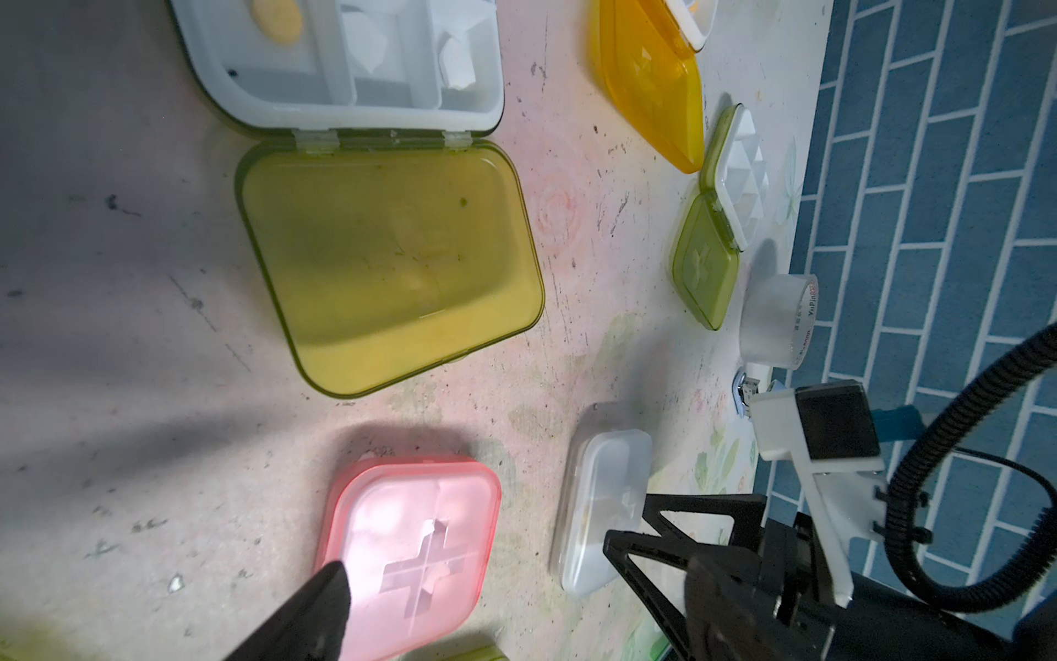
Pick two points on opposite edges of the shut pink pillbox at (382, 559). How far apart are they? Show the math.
Actual size ≈ 7.1 cm
Edges: (316, 559), (489, 559)
Apparent size = 489 − 316 = 173 px
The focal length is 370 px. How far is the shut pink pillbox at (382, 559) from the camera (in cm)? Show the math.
Distance = focal length × actual size ÷ apparent size = 370 × 7.1 ÷ 173 = 15.2 cm
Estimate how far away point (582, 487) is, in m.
0.231
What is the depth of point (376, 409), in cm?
14.3
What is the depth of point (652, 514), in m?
0.262
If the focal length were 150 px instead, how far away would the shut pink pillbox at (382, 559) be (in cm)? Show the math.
Distance = focal length × actual size ÷ apparent size = 150 × 7.1 ÷ 173 = 6.2 cm
